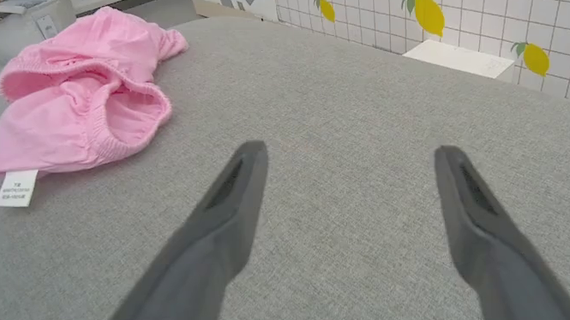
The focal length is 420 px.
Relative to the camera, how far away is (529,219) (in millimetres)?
230

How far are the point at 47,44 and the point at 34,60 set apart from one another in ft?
0.079

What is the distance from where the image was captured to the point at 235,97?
1.300ft

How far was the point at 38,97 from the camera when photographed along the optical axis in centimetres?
34.6

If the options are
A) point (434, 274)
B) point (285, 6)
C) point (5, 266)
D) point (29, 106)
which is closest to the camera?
point (434, 274)

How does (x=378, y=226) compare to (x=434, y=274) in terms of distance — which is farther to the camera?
(x=378, y=226)

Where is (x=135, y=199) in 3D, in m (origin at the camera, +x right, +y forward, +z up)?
(-0.102, 0.310, -0.027)

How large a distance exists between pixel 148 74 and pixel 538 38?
676 millimetres

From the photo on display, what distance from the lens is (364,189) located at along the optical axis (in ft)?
0.891

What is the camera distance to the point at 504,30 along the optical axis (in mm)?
752

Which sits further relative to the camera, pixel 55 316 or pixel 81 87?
pixel 81 87

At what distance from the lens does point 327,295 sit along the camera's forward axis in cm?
21.9

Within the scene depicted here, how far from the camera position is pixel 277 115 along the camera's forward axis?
36.0 centimetres

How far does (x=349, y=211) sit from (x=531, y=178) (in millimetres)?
118

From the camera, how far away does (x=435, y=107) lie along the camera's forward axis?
0.337 metres

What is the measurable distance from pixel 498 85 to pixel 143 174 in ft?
0.989

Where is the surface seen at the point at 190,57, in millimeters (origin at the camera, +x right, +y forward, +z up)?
(-107, 491, 118)

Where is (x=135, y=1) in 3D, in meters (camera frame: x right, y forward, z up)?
(-0.650, 1.865, 0.694)

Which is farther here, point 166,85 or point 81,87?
point 166,85

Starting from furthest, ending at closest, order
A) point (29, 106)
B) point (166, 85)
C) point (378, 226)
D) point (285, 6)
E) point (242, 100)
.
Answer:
point (285, 6), point (166, 85), point (242, 100), point (29, 106), point (378, 226)

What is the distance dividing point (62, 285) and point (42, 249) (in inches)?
1.63

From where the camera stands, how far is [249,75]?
1.404 ft

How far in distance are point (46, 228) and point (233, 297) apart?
0.156 meters
